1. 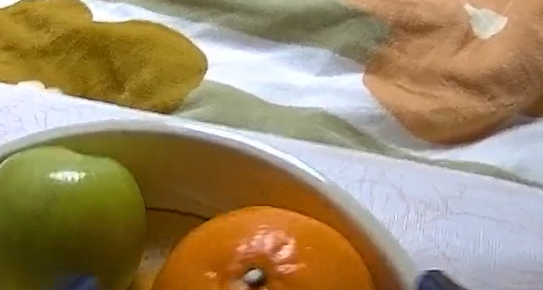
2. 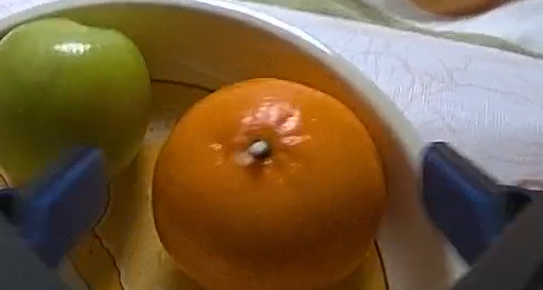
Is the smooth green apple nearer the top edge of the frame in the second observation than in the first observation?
Yes
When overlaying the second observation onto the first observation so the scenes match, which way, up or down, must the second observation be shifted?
Down
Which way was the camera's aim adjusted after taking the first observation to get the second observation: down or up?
Down
